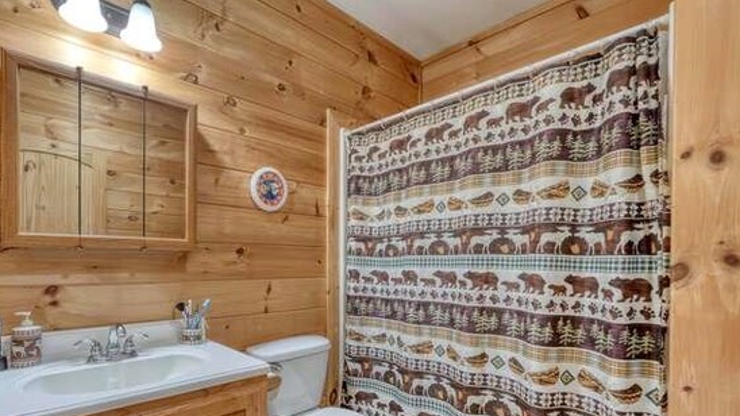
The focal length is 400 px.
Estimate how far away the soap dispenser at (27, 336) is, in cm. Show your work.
Edge pixels: (25, 311), (24, 367)
True size ≈ 18.0 cm
Apparent size = √((25 - 24)² + (367 - 311)²) = 56 px
Distance = focal length · true size / apparent size = 400 · 18.0 / 56 = 128.6 cm
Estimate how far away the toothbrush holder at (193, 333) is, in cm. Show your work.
Edge pixels: (180, 331), (207, 331)
True size ≈ 11.0 cm
Apparent size = 207 - 180 = 27 px
Distance = focal length · true size / apparent size = 400 · 11.0 / 27 = 163.0 cm
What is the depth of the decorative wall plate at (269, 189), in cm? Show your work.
Edge pixels: (269, 166), (269, 212)
True size ≈ 23.0 cm
Apparent size = 212 - 166 = 46 px
Distance = focal length · true size / apparent size = 400 · 23.0 / 46 = 200.0 cm
